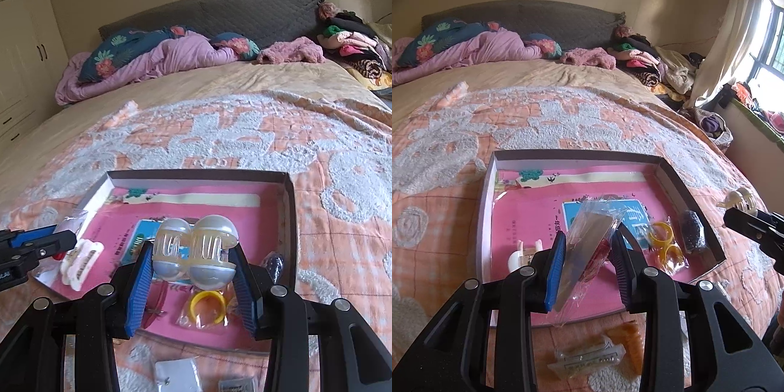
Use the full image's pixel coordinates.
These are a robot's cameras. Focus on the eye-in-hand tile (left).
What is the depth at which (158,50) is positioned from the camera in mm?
1203

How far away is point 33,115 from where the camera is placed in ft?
6.065

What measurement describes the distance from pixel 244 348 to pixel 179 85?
1038 millimetres

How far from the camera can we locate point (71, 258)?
0.788ft

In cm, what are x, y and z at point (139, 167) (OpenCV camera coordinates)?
(-11.2, -5.7, 42.7)

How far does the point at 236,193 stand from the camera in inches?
12.46

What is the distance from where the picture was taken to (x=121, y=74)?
4.142 ft

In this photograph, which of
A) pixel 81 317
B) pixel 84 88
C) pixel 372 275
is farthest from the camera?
pixel 84 88

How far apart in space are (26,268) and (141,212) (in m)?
0.215

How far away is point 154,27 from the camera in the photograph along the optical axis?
1.580 meters

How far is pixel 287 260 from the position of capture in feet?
0.668

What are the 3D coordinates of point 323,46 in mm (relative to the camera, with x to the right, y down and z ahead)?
(979, -1129, 1183)

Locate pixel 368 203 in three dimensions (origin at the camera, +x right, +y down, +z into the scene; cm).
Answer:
(24.8, 1.1, 24.9)

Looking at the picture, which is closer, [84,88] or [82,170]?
[82,170]

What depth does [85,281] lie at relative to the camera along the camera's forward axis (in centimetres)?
24.7

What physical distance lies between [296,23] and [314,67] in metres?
0.810

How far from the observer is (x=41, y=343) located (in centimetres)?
4.5

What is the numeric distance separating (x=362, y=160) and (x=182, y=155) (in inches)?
13.88

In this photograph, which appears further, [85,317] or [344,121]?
[344,121]

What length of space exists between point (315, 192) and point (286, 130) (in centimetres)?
20.9

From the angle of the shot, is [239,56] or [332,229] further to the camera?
[239,56]

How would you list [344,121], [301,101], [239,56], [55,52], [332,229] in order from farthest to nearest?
[55,52] → [239,56] → [301,101] → [344,121] → [332,229]

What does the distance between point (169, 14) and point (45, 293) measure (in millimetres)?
2160
